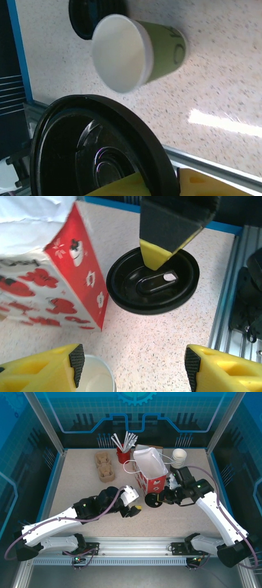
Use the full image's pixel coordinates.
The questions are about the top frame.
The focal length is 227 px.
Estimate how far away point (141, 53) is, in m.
0.332
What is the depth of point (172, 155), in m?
0.388
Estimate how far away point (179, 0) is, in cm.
31.1
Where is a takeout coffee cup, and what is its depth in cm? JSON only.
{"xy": [160, 54], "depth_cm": 25.0}
